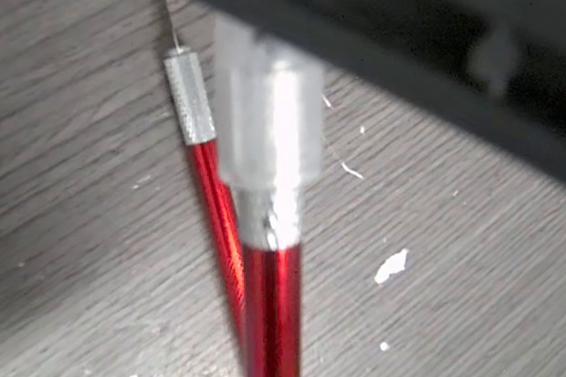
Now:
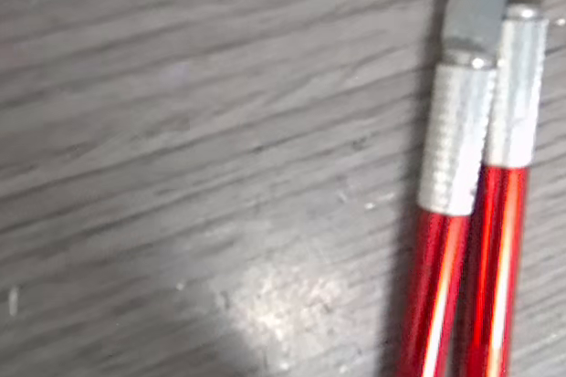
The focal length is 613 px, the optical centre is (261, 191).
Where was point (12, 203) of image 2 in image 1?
out of view
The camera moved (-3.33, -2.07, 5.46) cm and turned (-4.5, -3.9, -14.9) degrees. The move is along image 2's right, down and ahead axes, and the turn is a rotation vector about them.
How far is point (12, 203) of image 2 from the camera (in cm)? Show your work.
Same point in image 1: out of view, so can't triangulate
Depth by eye ≈ 7.5 cm
